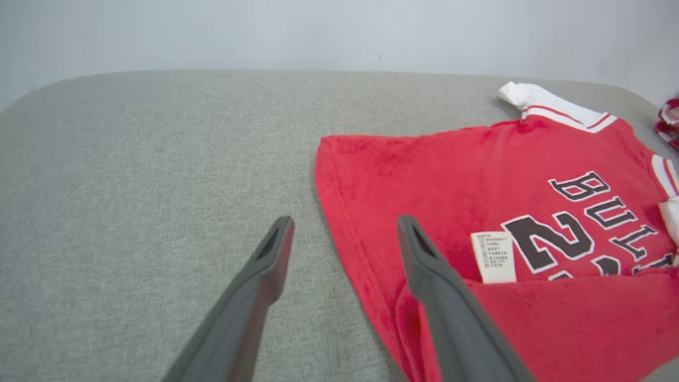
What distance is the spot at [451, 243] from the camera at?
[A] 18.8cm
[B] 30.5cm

A

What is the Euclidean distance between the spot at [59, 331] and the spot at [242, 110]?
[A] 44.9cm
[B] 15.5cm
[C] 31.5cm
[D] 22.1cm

D

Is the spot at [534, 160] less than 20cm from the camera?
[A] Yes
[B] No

B

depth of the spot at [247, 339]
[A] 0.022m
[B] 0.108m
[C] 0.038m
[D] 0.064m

D

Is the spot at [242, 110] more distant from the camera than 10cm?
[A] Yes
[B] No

A

